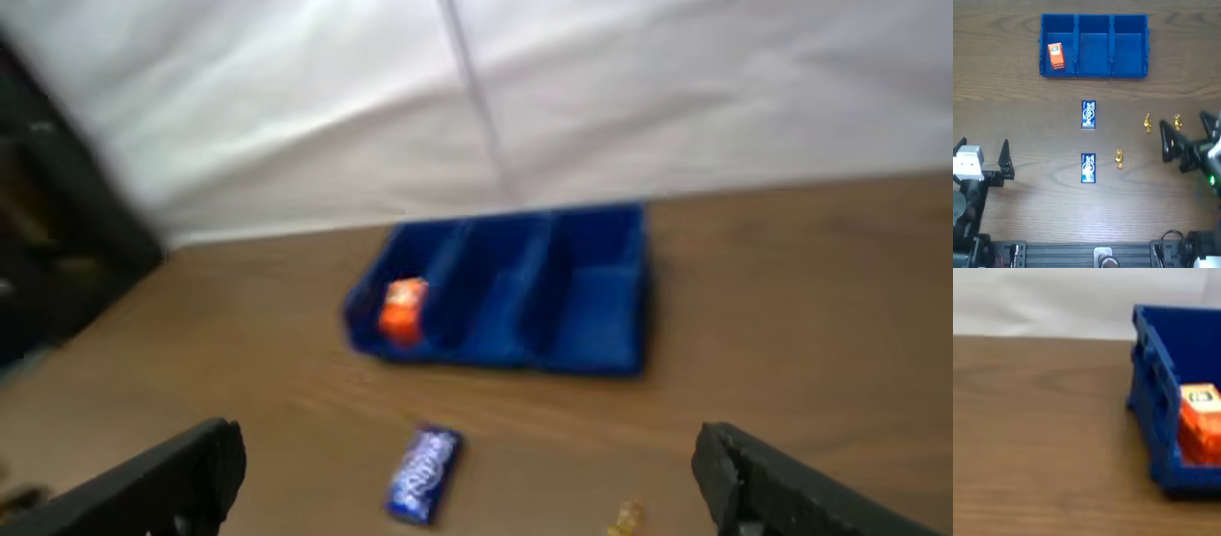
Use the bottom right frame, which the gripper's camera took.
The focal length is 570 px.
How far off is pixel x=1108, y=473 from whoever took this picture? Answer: The camera is 40.8 cm from pixel x=1108, y=473.
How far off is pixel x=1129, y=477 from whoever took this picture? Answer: The camera is 40.9 cm from pixel x=1129, y=477.
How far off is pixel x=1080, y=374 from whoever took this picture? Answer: The camera is 54.8 cm from pixel x=1080, y=374.
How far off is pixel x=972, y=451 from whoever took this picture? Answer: The camera is 41.8 cm from pixel x=972, y=451.
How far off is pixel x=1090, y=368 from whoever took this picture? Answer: The camera is 55.7 cm from pixel x=1090, y=368.
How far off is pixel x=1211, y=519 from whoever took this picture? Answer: The camera is 37.6 cm from pixel x=1211, y=519.
